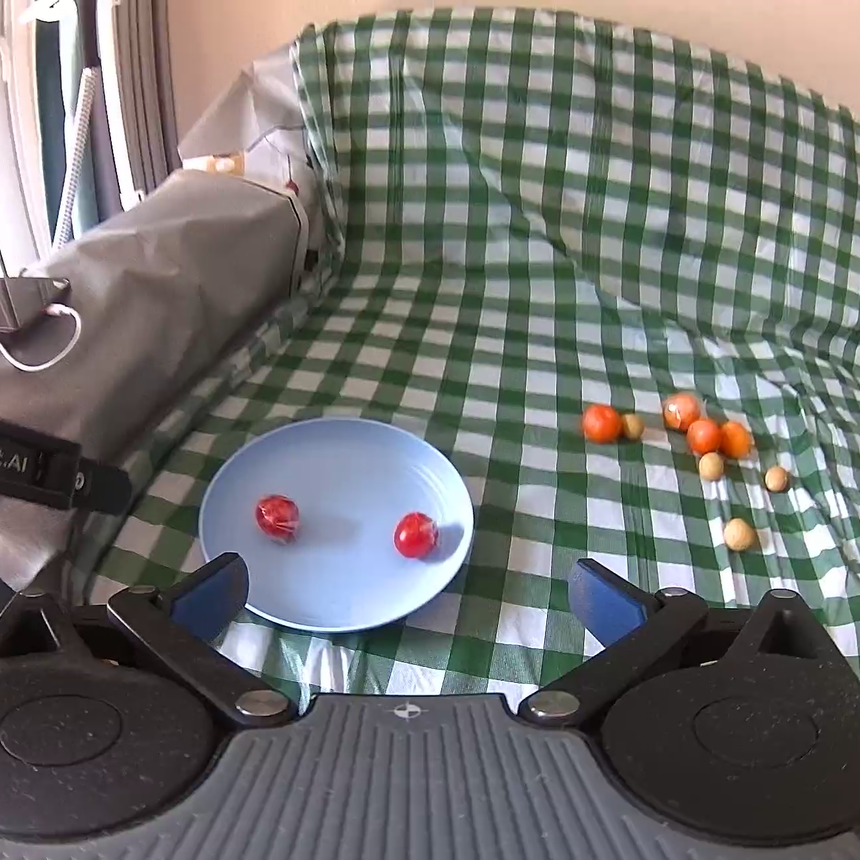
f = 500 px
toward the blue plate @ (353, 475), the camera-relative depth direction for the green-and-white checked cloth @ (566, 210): closer
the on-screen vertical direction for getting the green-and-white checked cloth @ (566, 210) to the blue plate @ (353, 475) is down
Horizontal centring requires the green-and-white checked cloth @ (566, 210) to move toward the left.
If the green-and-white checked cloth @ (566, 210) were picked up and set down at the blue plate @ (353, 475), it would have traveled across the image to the left.
